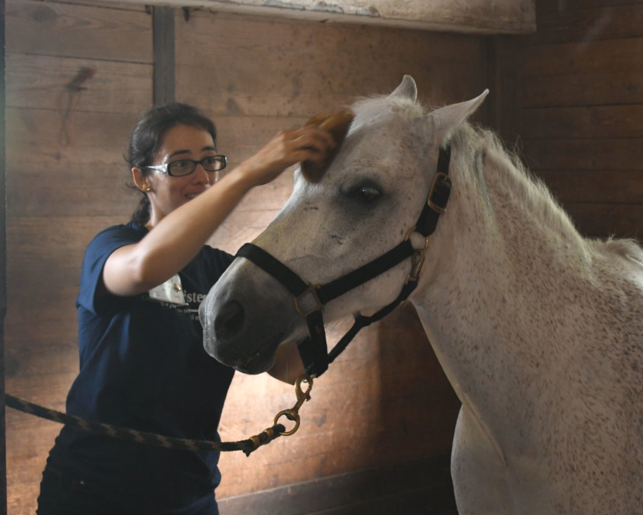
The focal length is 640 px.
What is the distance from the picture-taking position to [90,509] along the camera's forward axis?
49.5 inches

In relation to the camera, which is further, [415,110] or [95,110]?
[95,110]

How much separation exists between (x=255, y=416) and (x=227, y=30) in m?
1.41

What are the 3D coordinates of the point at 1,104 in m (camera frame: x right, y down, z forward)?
(-0.43, -0.21, 0.86)

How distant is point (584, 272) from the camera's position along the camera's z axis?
1.13 meters

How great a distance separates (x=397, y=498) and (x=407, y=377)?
20.9 inches

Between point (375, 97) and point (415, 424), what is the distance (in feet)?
6.16

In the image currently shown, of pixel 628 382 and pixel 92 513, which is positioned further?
pixel 92 513

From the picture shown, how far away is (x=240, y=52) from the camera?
230 centimetres

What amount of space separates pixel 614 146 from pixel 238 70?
1.50 m

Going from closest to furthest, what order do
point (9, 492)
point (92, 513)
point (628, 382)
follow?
point (628, 382), point (92, 513), point (9, 492)

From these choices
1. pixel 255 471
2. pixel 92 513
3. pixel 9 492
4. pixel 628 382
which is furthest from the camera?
pixel 255 471

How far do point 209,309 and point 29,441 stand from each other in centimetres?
132

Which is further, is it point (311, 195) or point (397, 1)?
point (397, 1)

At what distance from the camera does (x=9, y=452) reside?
1.99m

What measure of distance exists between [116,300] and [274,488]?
4.87ft

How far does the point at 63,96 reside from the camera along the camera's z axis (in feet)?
6.52

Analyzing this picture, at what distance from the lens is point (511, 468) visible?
3.66 feet

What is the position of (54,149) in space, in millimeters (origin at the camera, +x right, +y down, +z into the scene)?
(-832, -337, 1996)

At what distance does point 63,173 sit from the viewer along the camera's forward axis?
202 centimetres

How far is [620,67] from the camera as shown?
98.6 inches

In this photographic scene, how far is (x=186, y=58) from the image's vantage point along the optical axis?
2.21m

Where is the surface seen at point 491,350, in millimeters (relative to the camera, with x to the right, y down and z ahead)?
(290, 158, 1092)
